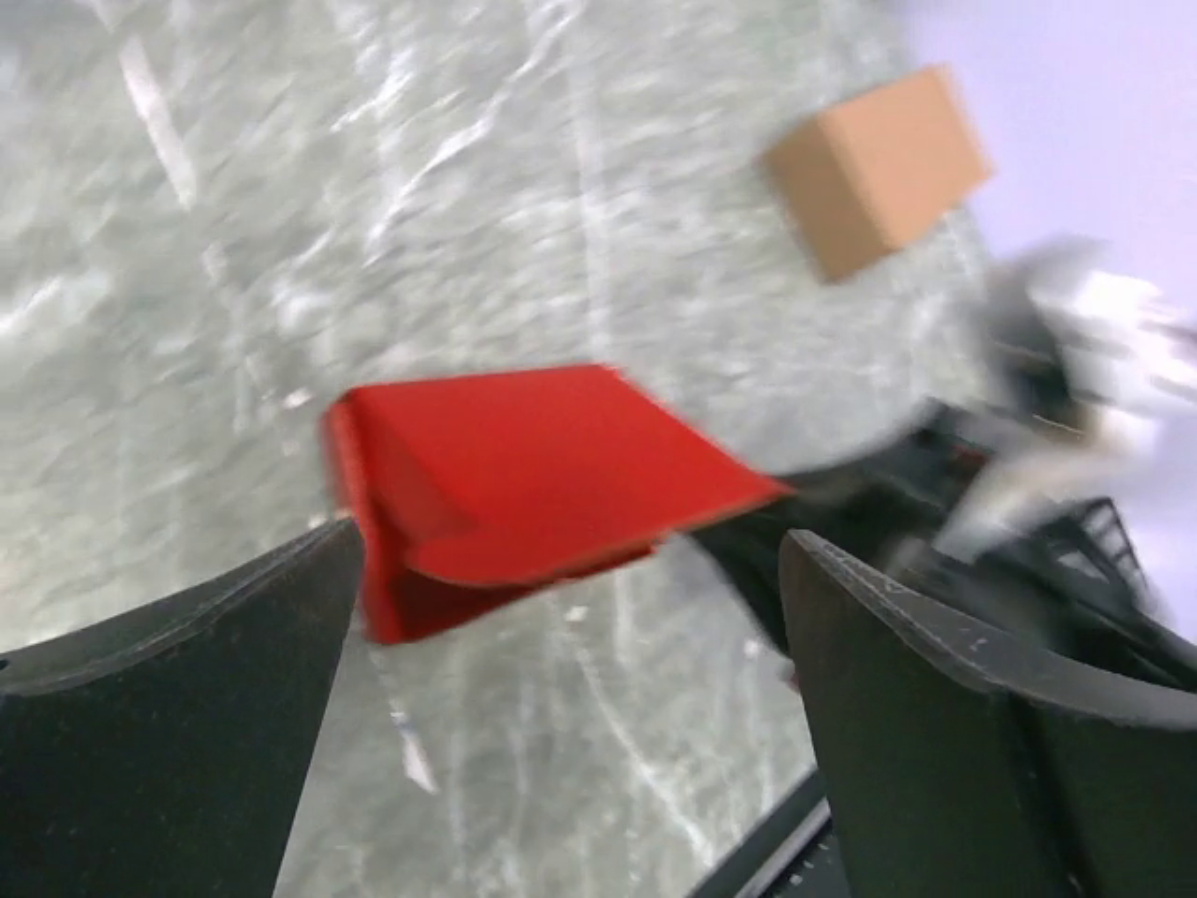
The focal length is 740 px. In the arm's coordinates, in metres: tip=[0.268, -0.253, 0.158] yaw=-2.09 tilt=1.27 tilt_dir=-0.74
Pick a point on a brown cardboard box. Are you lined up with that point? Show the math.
Brown cardboard box: pixel (870, 169)
Spot straight below the gripper: (477, 566)
Offset right in the image ~ 0.260 m
Offset up in the image ~ 0.271 m
Image right, in the arm's axes = (cos(yaw), sin(yaw)) = (cos(-2.09), sin(-2.09)) = (-0.496, -0.868)
Image up, in the arm's axes = (-sin(yaw), cos(yaw)) = (0.868, -0.496)
Move = offset right * image right + offset up * image up = 0.260 * (-0.496, -0.868) + 0.271 * (0.868, -0.496) = (0.106, -0.360) m
Target = tip + move = (0.268, -0.253) + (0.106, -0.360) = (0.374, -0.613) m
Distance to move = sqrt(0.106**2 + (-0.360)**2) = 0.375 m
Lined up (within 0.02 m)? 0.375 >= 0.02, so no
